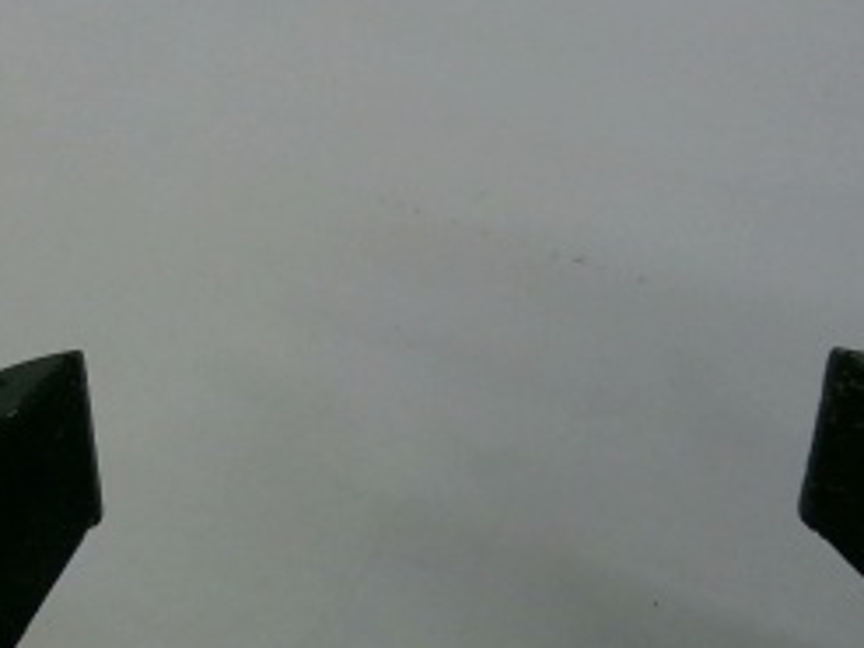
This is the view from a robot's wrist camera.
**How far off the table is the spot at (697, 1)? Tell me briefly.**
Measured up from the table, the spot at (697, 1) is at 0.0 centimeters.

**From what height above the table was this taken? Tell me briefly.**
The lens's height over the table is 13.0 centimeters.

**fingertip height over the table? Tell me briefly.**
To bring its tips level with the table, the hand must descend 3.8 centimeters.

